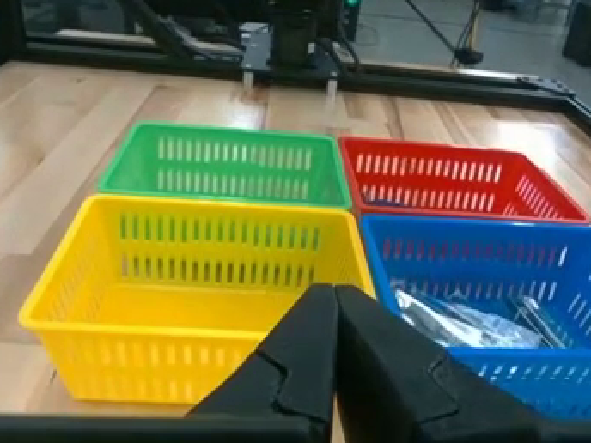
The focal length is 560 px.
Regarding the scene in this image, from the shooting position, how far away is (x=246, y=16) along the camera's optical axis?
100.1 cm

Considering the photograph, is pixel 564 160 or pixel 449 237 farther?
pixel 564 160

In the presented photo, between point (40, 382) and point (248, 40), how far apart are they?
2.027ft

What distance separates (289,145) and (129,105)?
0.26 metres

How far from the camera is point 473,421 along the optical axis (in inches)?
2.29

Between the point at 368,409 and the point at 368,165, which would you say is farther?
the point at 368,165

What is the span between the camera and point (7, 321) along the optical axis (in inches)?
11.97

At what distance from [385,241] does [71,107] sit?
41.0 centimetres

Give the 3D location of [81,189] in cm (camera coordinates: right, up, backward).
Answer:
(-16.9, 2.5, -43.6)

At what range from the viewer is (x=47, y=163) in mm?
468

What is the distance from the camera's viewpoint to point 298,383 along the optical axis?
0.217 feet

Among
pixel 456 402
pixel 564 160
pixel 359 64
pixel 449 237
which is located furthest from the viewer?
pixel 359 64

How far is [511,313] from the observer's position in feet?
1.11

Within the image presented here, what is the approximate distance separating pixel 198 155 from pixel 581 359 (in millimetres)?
290

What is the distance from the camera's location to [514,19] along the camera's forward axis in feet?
18.10

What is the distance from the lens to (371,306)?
93 millimetres

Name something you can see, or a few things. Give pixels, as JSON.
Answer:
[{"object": "blue tray", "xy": [552, 345]}]

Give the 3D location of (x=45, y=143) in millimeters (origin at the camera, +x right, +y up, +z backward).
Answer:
(-227, 71, -500)
